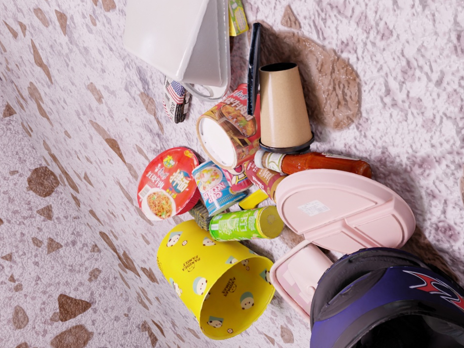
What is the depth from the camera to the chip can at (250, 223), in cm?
102.6
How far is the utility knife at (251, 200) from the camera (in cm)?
99.8
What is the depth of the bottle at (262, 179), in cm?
84.4
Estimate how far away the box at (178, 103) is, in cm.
98.6
